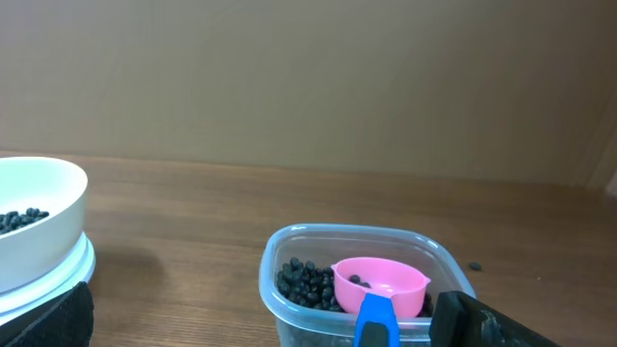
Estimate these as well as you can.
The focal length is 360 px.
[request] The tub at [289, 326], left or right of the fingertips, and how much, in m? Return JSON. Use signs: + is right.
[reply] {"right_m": 0.015}
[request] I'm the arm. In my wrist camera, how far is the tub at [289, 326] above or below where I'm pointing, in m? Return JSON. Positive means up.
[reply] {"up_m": -0.142}
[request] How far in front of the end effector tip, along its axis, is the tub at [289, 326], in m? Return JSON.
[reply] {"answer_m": 0.125}
